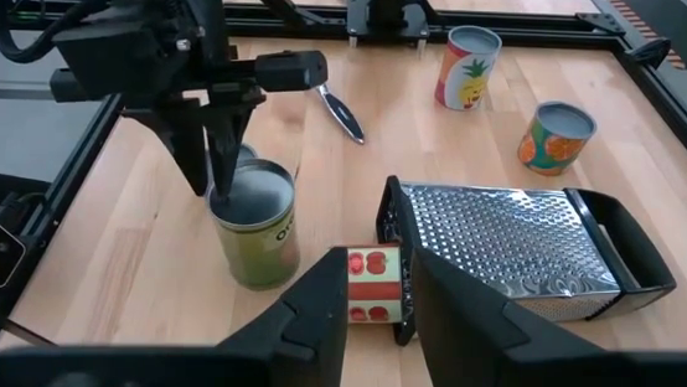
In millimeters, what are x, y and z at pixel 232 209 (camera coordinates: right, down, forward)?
(-82, 11, 296)

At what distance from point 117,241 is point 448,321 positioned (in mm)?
394

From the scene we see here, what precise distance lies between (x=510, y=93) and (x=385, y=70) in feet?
0.586

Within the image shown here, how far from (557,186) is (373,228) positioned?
0.726ft

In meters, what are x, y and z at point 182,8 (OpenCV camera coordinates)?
(-0.092, -0.106, 0.230)

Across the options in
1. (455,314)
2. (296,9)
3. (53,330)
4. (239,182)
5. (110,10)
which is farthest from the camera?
(296,9)

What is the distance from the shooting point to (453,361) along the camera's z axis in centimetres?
7.5

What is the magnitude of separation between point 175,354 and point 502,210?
34.9cm

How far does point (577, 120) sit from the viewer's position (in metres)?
0.445

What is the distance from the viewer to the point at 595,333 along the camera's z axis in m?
0.345

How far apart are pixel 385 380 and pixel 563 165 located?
12.28 inches

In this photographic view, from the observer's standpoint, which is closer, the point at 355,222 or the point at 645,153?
the point at 355,222

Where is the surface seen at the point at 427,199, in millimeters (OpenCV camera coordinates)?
(71, 5, 342)

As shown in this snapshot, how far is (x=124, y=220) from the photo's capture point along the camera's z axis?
0.404m

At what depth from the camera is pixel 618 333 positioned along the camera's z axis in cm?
34.6

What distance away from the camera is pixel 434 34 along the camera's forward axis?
63.0 cm

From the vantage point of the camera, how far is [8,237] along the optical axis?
344mm

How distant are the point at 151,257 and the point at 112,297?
0.047 metres

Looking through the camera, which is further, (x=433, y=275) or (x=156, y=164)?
(x=156, y=164)

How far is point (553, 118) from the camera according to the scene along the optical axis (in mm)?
448

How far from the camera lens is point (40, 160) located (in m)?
1.460

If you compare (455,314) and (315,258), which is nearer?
(455,314)

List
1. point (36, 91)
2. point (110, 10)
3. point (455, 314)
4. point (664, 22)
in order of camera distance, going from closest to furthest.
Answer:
point (455, 314)
point (110, 10)
point (36, 91)
point (664, 22)
